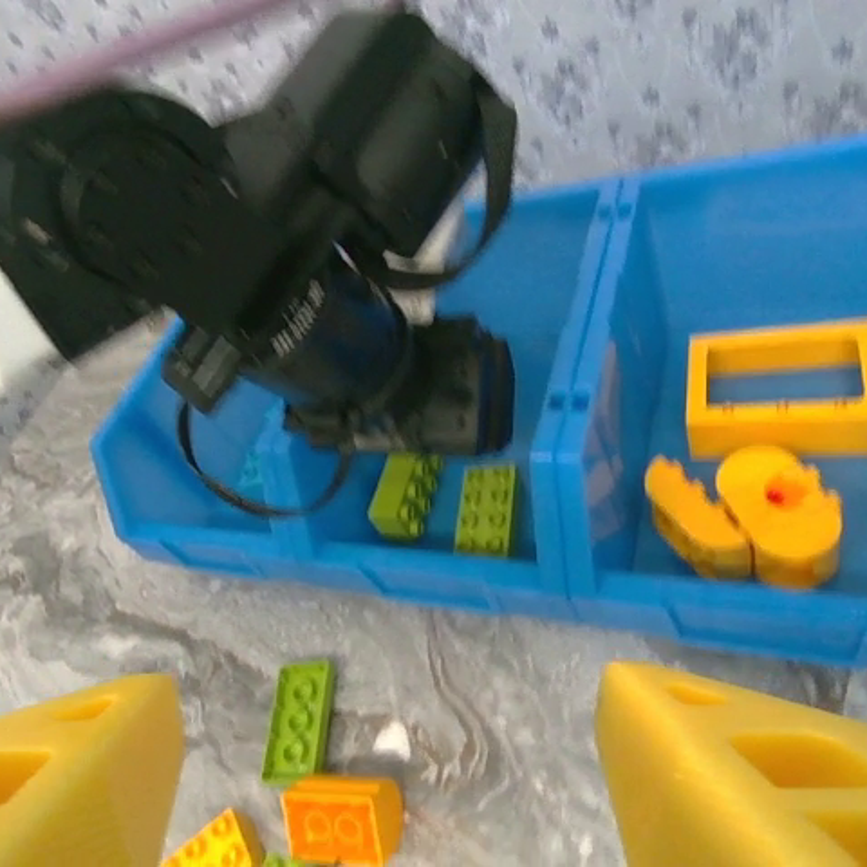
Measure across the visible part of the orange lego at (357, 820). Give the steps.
Real size ~ 5.5 cm
Edge pixels: (285, 817), (402, 823)
Size in pixels = sqrt((402 - 285)**2 + (823 - 817)**2) = 117 px
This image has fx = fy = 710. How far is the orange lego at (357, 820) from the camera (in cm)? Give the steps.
Distance = focal length * real size / size in pixels = 710 * 5.5 / 117 = 33.4 cm
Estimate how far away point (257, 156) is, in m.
0.214
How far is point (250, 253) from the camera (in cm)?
19.4
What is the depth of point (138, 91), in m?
0.170
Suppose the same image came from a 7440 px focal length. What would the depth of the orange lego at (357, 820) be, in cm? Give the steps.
Distance = focal length * real size / size in pixels = 7440 * 5.5 / 117 = 349.7 cm
